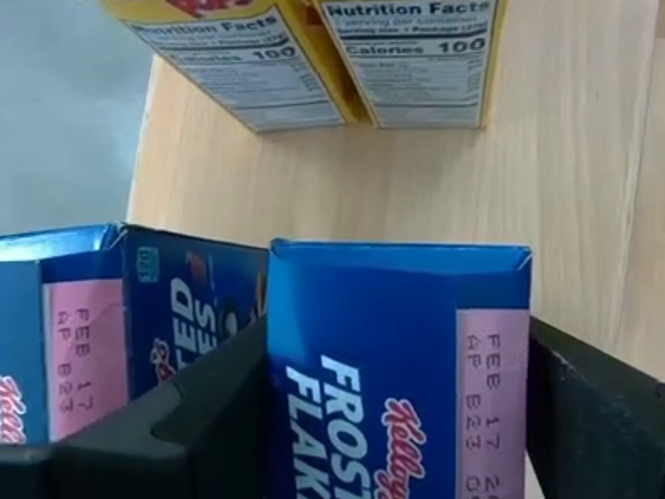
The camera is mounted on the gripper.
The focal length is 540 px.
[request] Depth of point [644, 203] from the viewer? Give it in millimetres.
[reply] Maybe 322mm.
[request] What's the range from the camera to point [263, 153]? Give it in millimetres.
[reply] Roughly 219mm.
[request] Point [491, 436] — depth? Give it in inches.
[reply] Roughly 3.0in from the viewpoint.
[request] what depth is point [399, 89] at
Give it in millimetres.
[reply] About 161mm from the camera.
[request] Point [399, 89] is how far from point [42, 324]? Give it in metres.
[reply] 0.115m or so.
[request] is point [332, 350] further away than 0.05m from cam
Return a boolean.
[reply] true
